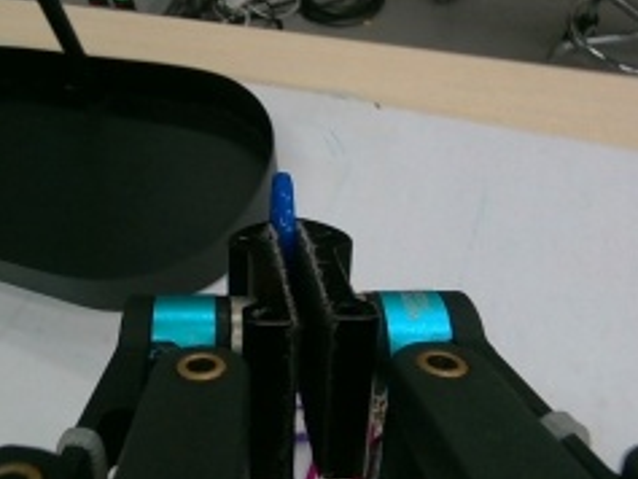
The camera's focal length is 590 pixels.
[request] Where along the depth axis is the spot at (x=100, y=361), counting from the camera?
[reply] About 26.3 centimeters.
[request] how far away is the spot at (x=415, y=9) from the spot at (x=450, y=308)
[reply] About 153.9 centimeters.
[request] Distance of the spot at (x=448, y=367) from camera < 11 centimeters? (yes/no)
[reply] Yes.
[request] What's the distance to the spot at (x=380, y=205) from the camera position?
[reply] About 31.0 centimeters.
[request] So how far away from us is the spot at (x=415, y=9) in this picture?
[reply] About 150.1 centimeters.
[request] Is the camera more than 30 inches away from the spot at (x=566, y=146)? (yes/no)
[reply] No.
